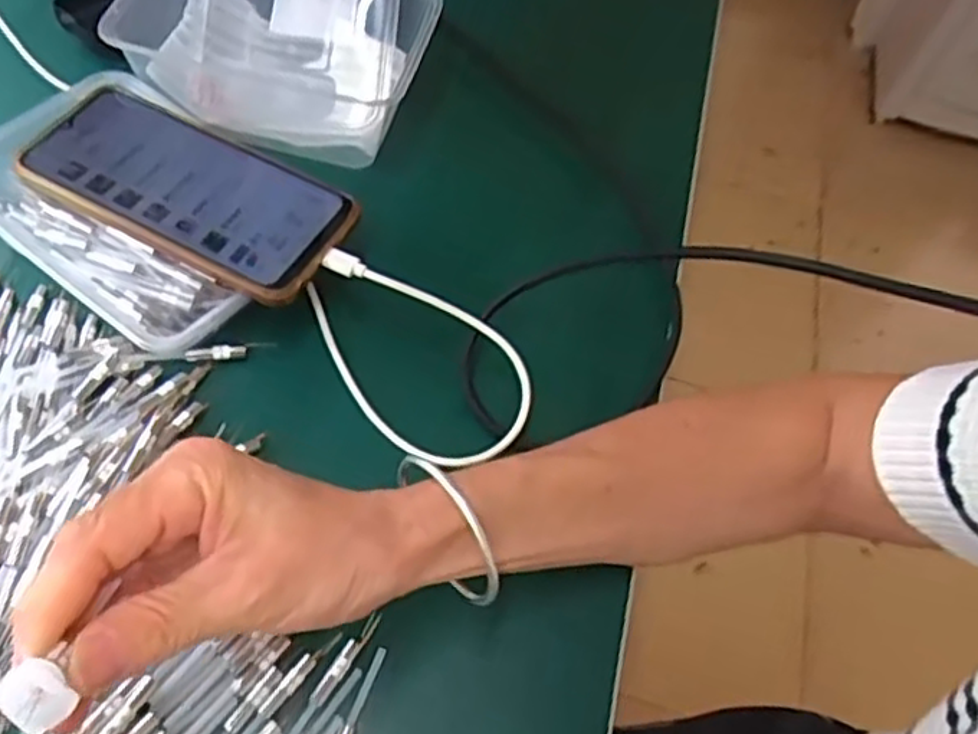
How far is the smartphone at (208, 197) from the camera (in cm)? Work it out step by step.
Edge pixels: (48, 128), (322, 260)
True size parallel to the image plane ≈ 15.3 cm
Size in the image = √((322 − 48)² + (260 − 128)²) = 304 px
Focal length ≈ 850 px
Distance from the camera = focal length × true size ÷ size in the image = 850 × 15.3 ÷ 304 = 42.8 cm
